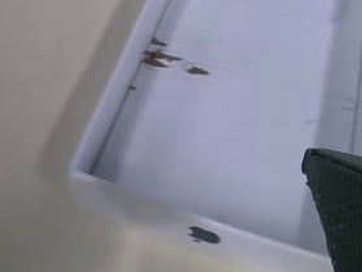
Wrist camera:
Question: I'd like the distance from the camera to the lid @ <262, 106>. Tell me briefly.
Answer: About 211 millimetres from the camera.

Question: please estimate depth for the spot at pixel <72, 79>
Tell me briefly.
Answer: Maybe 208 millimetres.

Question: How much distance separates the camera from the spot at pixel <197, 191>? Tell me briefly.
Answer: About 185 millimetres from the camera.

Question: At what distance from the camera does the spot at pixel <334, 77> appear? Tell me briefly.
Answer: Maybe 226 millimetres.

Question: The spot at pixel <222, 67> — depth? Tell me briefly.
Answer: Somewhere near 219 millimetres.

